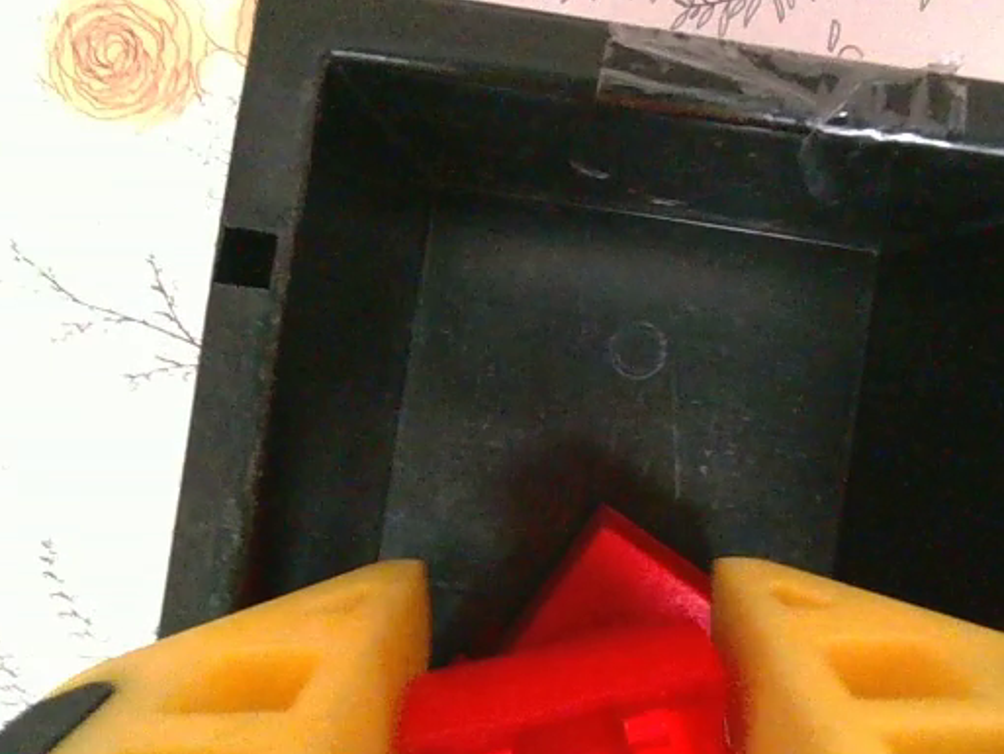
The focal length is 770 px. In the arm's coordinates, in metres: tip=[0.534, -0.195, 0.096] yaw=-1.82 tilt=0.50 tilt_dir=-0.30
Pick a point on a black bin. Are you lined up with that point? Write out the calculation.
Black bin: at (517, 294)
Going straight down, the gripper lands at: (560, 488)
Gap right in the picture ≈ -0.009 m
Gap up in the picture ≈ 0.043 m
Picture right, in the arm's axes = (cos(yaw), sin(yaw)) = (cos(-1.82), sin(-1.82)) = (-0.247, -0.969)
Picture up, in the arm's axes = (-sin(yaw), cos(yaw)) = (0.969, -0.247)
Move = gap right · picture right + gap up · picture up = -0.009 · (-0.247, -0.969) + 0.043 · (0.969, -0.247) = (0.044, -0.002) m
New position = tip + move = (0.534, -0.195) + (0.044, -0.002) = (0.578, -0.197) m
Distance to move = √(0.044² + (-0.002)²) = 0.044 m
Lined up (within 0.02 m)? 0.044 ≥ 0.02, so no
